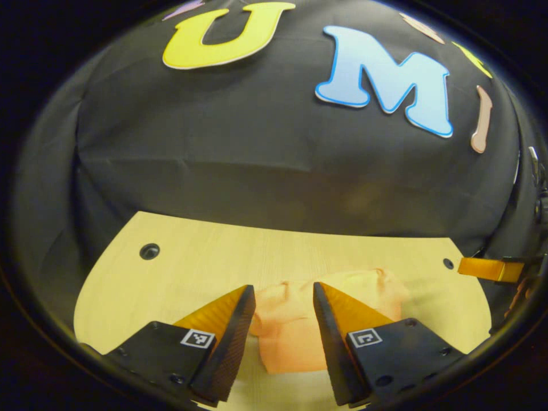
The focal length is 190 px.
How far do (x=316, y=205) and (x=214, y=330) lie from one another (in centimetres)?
43.7

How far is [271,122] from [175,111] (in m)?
0.263

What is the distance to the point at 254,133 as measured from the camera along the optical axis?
0.396m

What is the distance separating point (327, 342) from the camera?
0.073m

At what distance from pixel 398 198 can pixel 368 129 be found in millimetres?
245

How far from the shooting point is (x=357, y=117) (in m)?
0.347

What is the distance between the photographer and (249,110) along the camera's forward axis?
1.210 feet

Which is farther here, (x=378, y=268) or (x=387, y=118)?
(x=378, y=268)

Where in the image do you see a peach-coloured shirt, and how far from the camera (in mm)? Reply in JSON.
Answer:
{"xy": [290, 337], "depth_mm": 242}

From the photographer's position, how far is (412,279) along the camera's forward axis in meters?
0.356

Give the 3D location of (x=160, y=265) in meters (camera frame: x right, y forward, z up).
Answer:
(-0.275, 0.356, -0.161)

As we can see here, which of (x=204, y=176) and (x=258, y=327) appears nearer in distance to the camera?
(x=258, y=327)

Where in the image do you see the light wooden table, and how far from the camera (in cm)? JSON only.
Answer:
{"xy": [193, 257], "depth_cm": 39.9}

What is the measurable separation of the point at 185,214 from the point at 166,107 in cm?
36.7

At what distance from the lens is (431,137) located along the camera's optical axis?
325 millimetres

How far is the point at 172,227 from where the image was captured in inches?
18.69

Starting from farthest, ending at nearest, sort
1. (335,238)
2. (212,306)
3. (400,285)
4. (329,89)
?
(335,238) → (400,285) → (329,89) → (212,306)

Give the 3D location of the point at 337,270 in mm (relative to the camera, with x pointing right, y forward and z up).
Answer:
(153, 402, -182)

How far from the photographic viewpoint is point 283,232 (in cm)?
51.5
